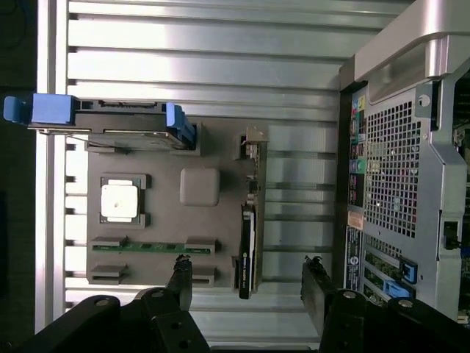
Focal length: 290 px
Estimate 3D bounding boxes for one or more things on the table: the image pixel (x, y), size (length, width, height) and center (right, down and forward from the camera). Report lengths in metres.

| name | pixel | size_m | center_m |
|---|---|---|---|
| gray motherboard fixture | [164, 185] | [0.213, 0.201, 0.162] | [-0.074, 0.035, 0.281] |

